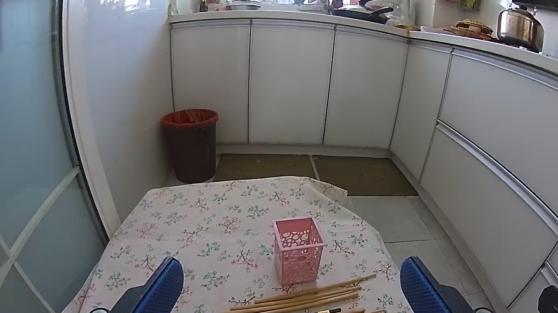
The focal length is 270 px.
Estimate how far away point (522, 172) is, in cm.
55.0
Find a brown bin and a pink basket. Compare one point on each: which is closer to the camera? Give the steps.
Brown bin: at (190, 130), depth ≈ 102.4 cm
Pink basket: at (292, 261), depth ≈ 42.6 cm
Comparison: 42.6 < 102.4
Closer: pink basket
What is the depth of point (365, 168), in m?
1.410
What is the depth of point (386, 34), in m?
1.117
